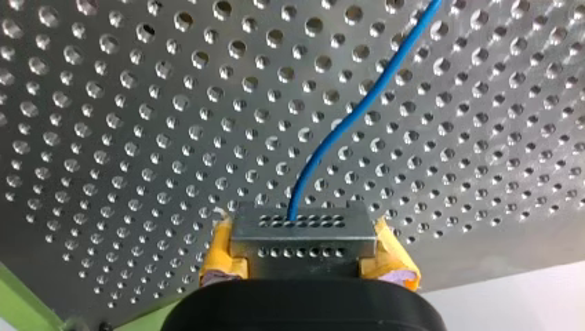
Of the point at 62,127 and the point at 228,202, nearest the camera position is the point at 62,127.
Depth comparison of the point at 524,109 and the point at 44,286: the farther is the point at 44,286.
Seen from the camera, the point at 138,184 lies at a depth of 0.265 m.
The range from the camera to the point at 563,265 is 0.338 m.
From where the picture was taken, the point at 316,68 is about 0.223 m away.
Measured point to point, the point at 524,109 and the point at 138,184 are 0.239 m apart.
